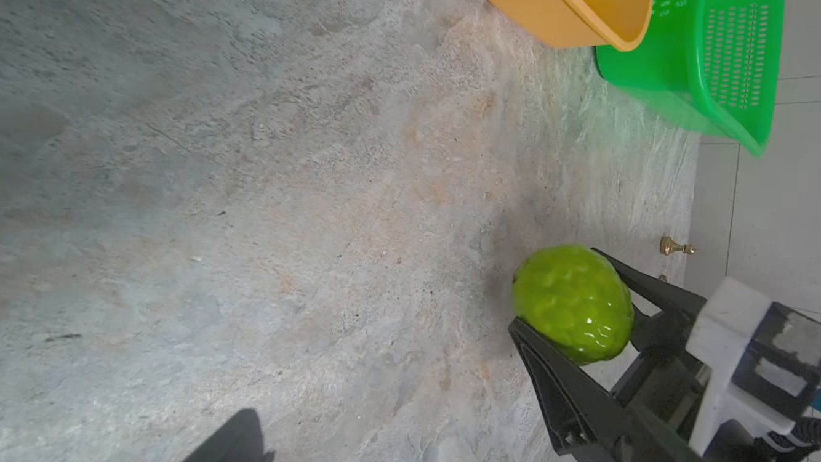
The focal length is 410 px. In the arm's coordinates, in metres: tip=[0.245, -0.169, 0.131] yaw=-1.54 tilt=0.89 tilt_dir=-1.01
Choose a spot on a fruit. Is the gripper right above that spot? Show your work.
Fruit: pixel (574, 304)
Going straight down, the gripper lands at: (246, 301)
Gap right in the image ~ 0.158 m
Gap up in the image ~ -0.026 m
Image right, in the arm's axes = (cos(yaw), sin(yaw)) = (cos(-1.54), sin(-1.54)) = (0.031, -1.000)
Image up, in the arm's axes = (-sin(yaw), cos(yaw)) = (1.000, 0.031)
Move = gap right * image right + gap up * image up = 0.158 * (0.031, -1.000) + (-0.026) * (1.000, 0.031) = (-0.021, -0.159) m
New position = tip + move = (0.245, -0.169) + (-0.021, -0.159) = (0.224, -0.328) m
Distance to move = sqrt((-0.021)**2 + (-0.159)**2) = 0.160 m
Lined up (within 0.02 m)? 0.160 >= 0.02, so no
